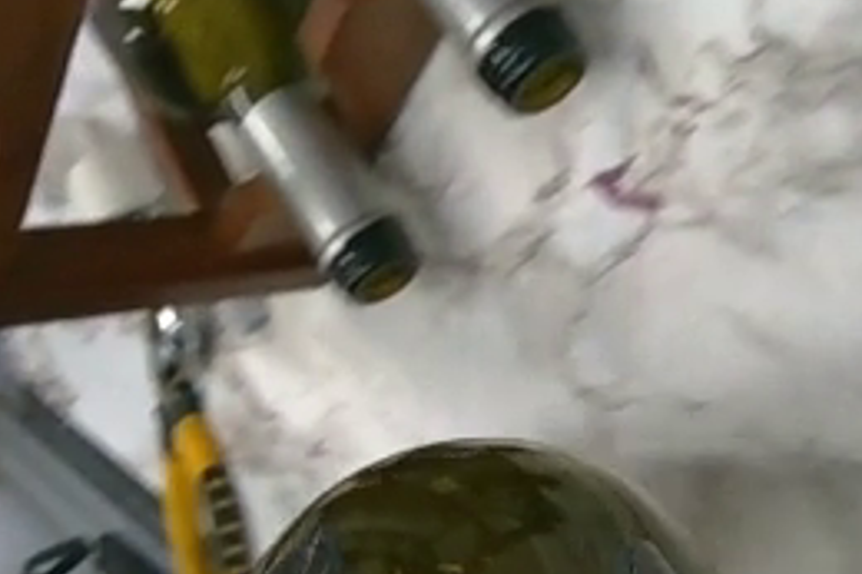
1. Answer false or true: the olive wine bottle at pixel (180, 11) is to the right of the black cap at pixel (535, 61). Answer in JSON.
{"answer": "false"}
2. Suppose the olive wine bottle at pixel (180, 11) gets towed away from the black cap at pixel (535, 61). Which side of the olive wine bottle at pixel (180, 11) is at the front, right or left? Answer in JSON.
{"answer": "left"}
